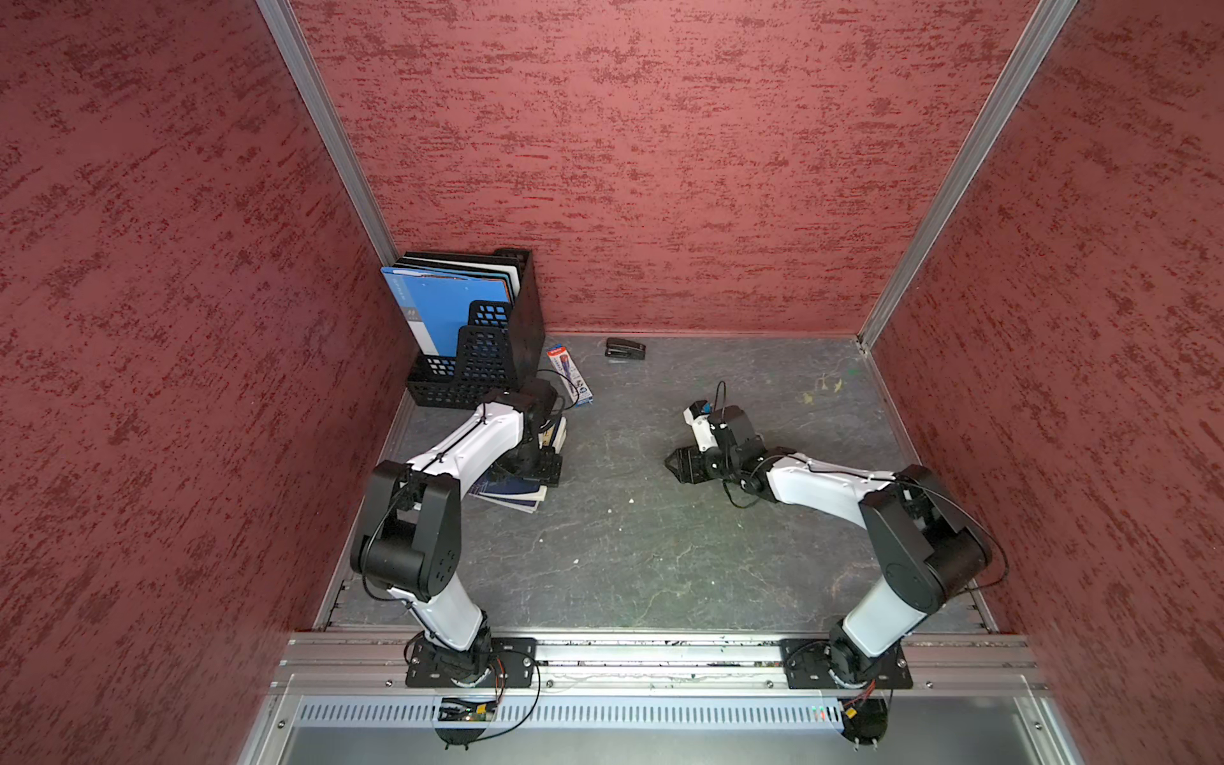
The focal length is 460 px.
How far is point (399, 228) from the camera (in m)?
1.026
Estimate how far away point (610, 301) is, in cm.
117.6
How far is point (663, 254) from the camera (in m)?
1.061
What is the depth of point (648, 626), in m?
0.798
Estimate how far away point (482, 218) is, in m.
1.000
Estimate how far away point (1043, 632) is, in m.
0.750
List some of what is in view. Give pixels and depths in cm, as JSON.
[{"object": "black mesh file organizer", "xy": [503, 342], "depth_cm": 88.2}, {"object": "blue folder in organizer", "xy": [436, 306], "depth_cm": 94.0}, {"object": "dark folders in organizer", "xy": [446, 262], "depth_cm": 92.6}, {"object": "aluminium mounting rail", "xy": [611, 665], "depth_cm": 76.8}]
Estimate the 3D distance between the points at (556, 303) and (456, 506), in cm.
76.5
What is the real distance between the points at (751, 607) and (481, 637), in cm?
45.6
